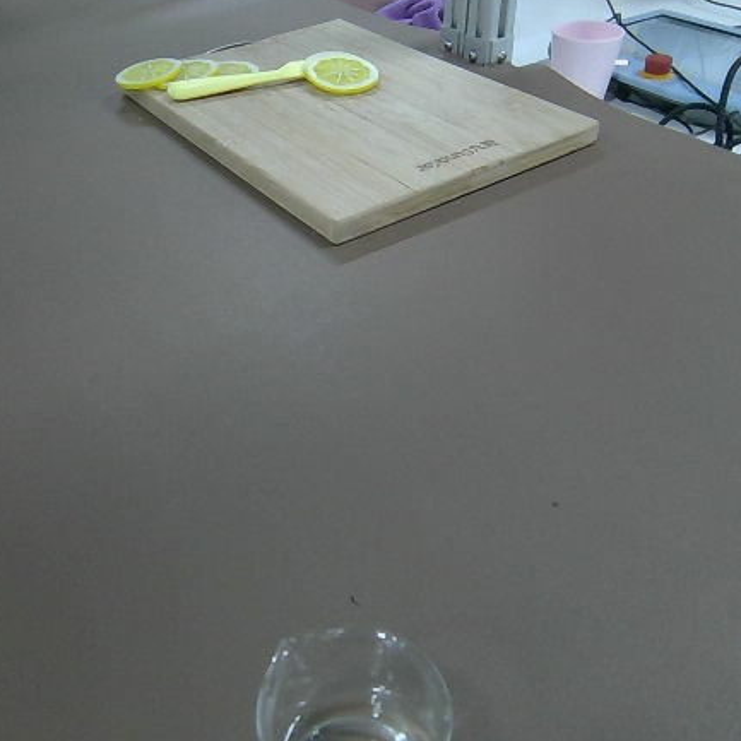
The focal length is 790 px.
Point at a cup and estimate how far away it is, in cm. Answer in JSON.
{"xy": [584, 48], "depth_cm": 83.5}
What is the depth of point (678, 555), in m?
0.31
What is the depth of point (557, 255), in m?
0.47
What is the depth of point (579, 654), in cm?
27.6
